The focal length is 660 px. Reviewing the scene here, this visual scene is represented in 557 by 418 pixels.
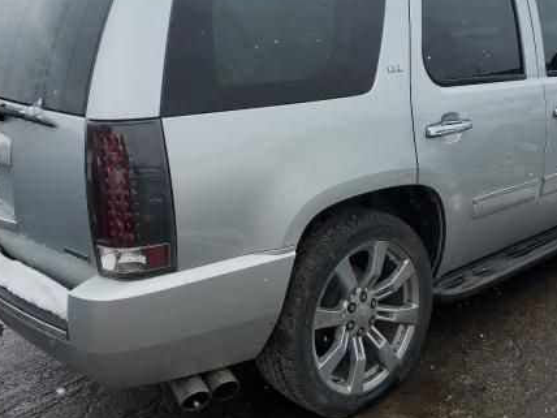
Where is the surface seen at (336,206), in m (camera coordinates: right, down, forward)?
(0.23, -0.01, 2.57)

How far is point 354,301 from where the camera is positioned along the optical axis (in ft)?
8.70

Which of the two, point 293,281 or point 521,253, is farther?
point 521,253

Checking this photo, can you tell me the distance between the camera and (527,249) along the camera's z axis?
350cm

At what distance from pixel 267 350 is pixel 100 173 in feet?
3.13

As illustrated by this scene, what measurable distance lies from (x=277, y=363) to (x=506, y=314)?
5.47 feet

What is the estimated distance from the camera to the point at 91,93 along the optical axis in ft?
6.69

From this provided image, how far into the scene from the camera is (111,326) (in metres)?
2.06

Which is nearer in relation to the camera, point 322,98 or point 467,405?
point 322,98

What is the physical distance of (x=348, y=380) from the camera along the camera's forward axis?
2712 millimetres

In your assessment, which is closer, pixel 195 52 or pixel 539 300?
pixel 195 52

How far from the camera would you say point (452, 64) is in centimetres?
289

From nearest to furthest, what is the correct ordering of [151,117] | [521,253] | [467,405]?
[151,117]
[467,405]
[521,253]

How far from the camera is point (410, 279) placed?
2.87m

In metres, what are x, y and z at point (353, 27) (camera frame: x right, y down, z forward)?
(0.29, -0.71, 2.54)

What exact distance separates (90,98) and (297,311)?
105cm

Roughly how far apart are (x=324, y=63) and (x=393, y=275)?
0.96m

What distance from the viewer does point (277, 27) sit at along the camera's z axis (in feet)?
7.69

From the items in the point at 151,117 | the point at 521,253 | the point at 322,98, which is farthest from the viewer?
the point at 521,253

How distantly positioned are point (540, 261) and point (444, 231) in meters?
0.82

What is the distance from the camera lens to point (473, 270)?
325 centimetres

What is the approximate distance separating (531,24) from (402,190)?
1252mm

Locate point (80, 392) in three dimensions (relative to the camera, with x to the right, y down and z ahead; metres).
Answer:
(-0.93, 0.86, 3.16)
